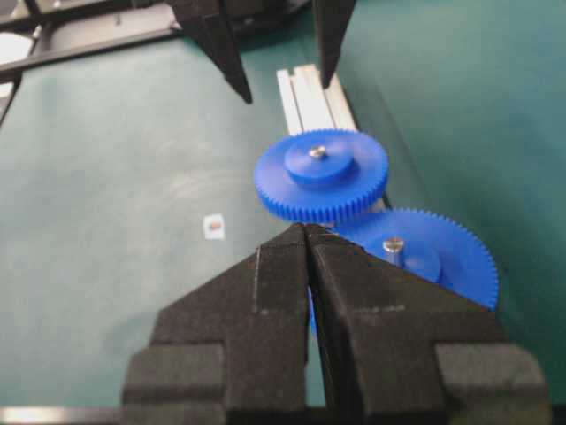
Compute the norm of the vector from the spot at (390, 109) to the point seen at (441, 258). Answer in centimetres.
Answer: I get 26.3 centimetres.
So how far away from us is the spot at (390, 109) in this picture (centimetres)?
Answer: It's about 60.0 centimetres away.
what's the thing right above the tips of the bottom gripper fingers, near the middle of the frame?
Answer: It's a blue toothed gear with a metal pin through its center.
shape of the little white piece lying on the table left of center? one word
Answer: Square
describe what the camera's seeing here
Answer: Dark gripper fingers reach in over a green work surface with blue gears on metal pins, a pale slotted rail behind them and a small white piece lying off to the left.
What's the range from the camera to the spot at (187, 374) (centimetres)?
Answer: Approximately 7.8 centimetres.
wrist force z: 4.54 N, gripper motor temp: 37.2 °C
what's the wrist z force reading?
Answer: 4.54 N
